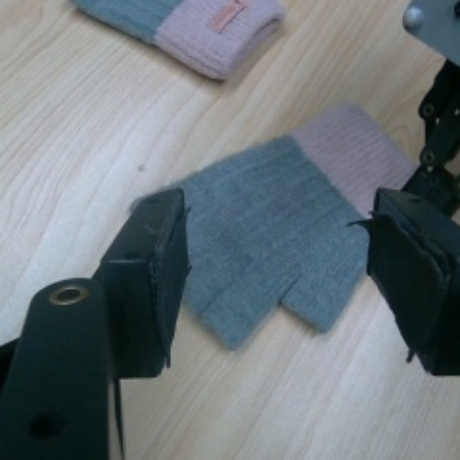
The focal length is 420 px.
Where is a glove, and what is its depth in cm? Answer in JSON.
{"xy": [276, 198], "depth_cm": 23.3}
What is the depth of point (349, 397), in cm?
20.8
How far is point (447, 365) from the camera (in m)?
0.08
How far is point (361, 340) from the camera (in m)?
0.22
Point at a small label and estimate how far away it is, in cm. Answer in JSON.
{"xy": [219, 25], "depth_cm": 26.0}
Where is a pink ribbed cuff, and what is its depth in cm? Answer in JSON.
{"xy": [342, 138], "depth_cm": 26.3}
